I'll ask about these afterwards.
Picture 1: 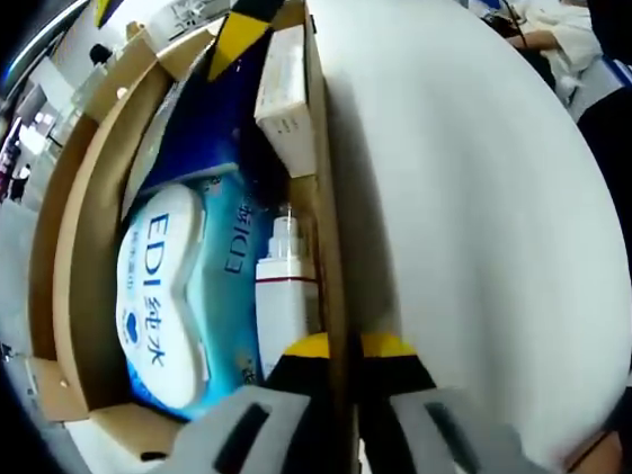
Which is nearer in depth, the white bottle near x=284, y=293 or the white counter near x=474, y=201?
white bottle
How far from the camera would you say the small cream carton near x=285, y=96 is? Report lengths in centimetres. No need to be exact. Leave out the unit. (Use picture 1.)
11
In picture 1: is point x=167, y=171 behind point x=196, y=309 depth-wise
yes
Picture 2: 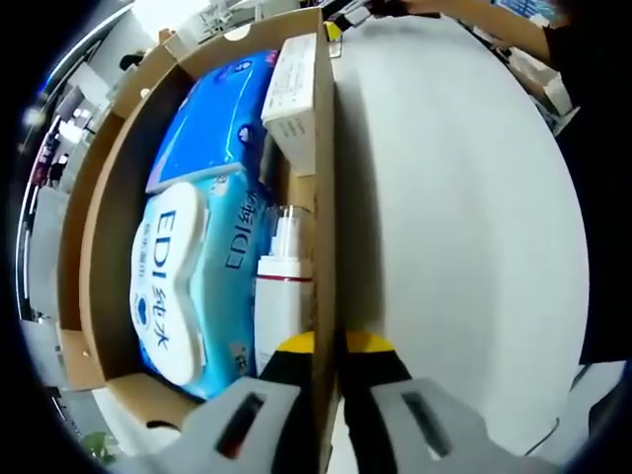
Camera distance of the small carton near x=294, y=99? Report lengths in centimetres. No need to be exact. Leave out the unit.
9
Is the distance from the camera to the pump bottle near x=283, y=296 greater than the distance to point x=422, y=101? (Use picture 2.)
no
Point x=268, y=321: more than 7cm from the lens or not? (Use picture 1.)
yes
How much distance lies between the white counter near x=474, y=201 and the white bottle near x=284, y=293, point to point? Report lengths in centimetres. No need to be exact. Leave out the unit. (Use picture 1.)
15
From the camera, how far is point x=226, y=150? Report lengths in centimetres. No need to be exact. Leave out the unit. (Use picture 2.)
10
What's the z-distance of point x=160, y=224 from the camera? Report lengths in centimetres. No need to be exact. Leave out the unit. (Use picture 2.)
9
